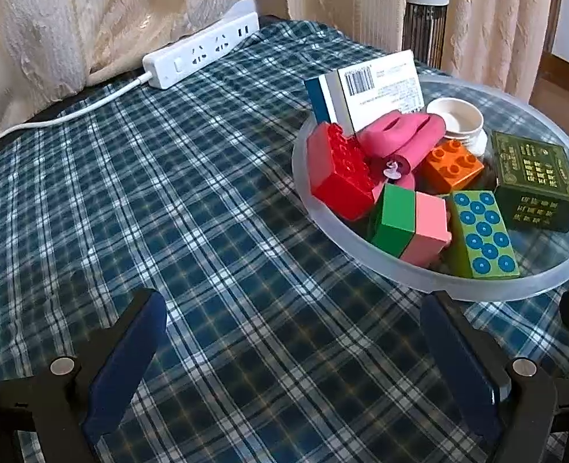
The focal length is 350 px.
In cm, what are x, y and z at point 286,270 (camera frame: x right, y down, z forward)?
(0.1, 2.3, 21.2)

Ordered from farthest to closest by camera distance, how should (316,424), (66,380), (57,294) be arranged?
(57,294) > (316,424) > (66,380)

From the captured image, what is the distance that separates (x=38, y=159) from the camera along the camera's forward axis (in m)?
0.329

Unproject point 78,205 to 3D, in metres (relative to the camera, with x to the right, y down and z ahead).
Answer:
(-0.180, -0.019, 0.272)

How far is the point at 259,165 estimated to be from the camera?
10.71 inches

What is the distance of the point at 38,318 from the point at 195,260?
125mm

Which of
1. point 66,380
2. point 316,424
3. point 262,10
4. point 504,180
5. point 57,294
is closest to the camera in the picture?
point 66,380

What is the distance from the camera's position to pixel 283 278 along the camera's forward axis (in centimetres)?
20.8

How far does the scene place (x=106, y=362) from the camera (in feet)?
0.249

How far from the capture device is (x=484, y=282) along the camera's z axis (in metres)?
0.148

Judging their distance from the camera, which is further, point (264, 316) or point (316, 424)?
point (264, 316)

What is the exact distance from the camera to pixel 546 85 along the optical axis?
5.438ft

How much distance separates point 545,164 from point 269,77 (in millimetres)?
303

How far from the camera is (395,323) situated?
18.1 centimetres

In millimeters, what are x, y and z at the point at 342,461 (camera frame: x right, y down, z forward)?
(26, 108, 138)

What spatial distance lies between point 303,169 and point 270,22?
43.9 cm

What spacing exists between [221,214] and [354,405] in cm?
15.3

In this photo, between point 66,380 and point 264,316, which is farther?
point 264,316

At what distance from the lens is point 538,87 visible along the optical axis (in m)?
1.649

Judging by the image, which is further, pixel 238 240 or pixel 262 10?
pixel 262 10

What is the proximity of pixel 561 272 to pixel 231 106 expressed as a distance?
1.052ft

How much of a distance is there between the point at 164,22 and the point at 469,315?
17.21 inches

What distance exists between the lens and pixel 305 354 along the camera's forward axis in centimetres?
17.6
